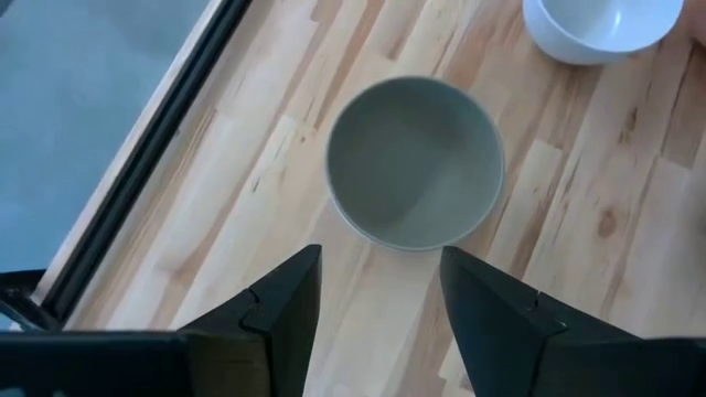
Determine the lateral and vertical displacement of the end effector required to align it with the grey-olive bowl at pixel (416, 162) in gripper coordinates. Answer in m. Right 0.050 meters / down 0.031 meters.
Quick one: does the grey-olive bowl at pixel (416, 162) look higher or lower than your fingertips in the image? Higher.
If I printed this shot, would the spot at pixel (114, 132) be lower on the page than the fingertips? No.
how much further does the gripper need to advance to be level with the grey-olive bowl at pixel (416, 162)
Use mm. 255 millimeters.
